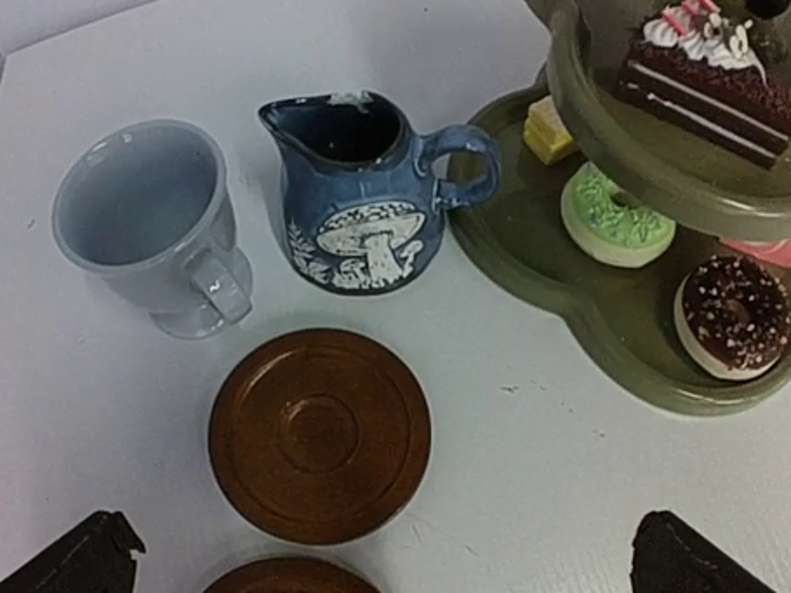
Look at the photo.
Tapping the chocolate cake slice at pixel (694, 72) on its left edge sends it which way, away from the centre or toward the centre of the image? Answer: Away from the centre
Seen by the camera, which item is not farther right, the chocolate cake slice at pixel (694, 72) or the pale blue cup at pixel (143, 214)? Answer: The pale blue cup
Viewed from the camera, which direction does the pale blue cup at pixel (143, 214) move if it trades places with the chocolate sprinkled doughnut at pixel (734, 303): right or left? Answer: Right
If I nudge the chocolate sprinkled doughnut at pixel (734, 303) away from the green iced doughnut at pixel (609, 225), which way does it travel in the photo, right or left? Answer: Right
